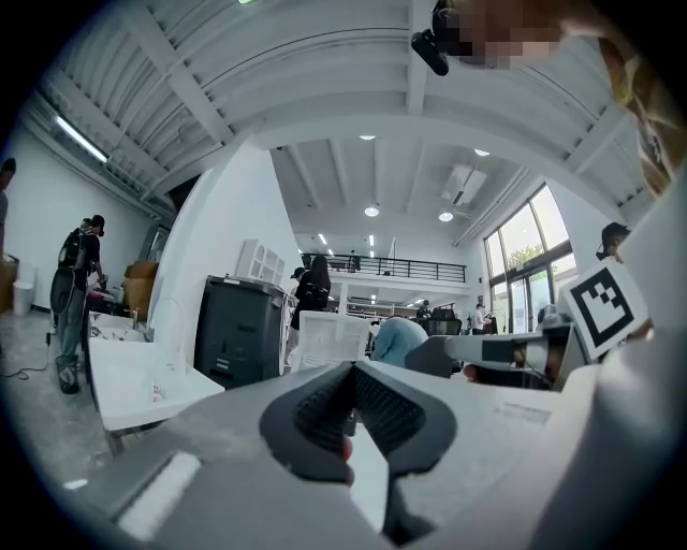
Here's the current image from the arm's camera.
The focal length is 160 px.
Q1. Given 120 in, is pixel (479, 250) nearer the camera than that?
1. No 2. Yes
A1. 1.

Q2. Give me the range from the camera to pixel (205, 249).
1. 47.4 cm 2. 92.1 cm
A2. 2.

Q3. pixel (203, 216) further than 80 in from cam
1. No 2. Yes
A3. 1.

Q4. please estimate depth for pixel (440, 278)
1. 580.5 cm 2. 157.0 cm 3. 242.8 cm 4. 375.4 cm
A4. 1.

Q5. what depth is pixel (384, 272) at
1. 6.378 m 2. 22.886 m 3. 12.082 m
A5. 1.

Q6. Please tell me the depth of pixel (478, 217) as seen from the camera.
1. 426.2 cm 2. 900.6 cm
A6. 1.

